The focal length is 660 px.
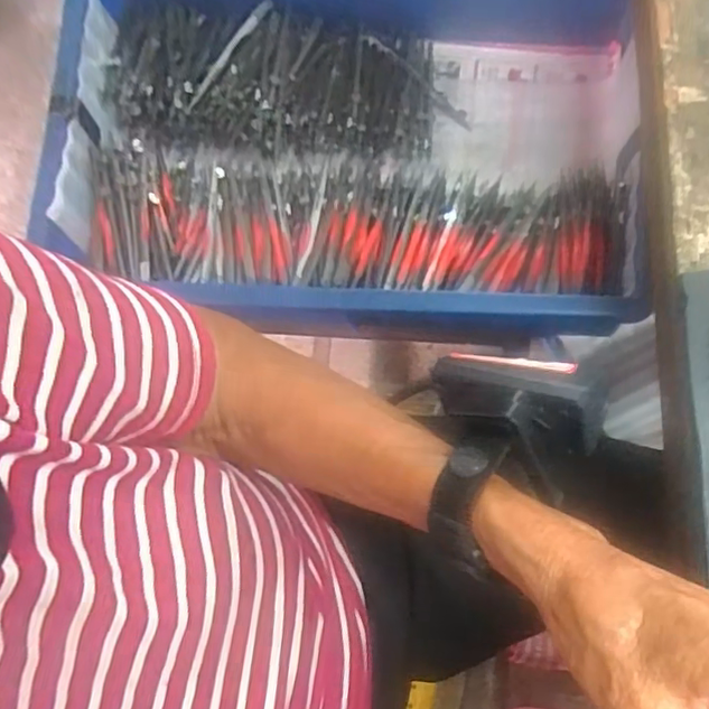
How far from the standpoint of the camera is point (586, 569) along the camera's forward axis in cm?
19.7

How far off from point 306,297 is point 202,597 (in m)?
0.239

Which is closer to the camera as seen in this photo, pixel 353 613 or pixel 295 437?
pixel 295 437

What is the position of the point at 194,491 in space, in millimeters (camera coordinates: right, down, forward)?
(-66, 62, 298)

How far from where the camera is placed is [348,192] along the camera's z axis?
52.9 centimetres

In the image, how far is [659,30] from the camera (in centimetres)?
38.2

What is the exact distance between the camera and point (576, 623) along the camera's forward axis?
0.186 metres

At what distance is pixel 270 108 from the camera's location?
1.892ft

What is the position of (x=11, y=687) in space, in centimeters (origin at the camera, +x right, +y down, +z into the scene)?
(-10.6, 10.6, 21.6)

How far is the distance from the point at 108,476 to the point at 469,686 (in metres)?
0.341

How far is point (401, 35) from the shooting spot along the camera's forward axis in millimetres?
609

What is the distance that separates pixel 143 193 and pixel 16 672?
39.6 cm

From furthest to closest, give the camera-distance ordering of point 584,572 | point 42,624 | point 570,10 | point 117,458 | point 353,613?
point 570,10
point 353,613
point 117,458
point 42,624
point 584,572

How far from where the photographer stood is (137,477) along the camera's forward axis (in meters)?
0.279

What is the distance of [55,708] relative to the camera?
223 millimetres

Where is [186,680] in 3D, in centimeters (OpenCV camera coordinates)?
(-6.8, 13.4, 26.6)

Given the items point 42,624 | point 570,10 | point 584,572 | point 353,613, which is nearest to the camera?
point 584,572

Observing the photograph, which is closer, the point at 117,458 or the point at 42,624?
the point at 42,624

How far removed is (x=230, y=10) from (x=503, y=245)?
0.951ft

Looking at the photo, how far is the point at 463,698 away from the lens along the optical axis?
18.00 inches

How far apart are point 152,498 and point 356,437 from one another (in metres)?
0.087

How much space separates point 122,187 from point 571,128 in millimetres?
341

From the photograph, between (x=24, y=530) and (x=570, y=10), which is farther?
(x=570, y=10)
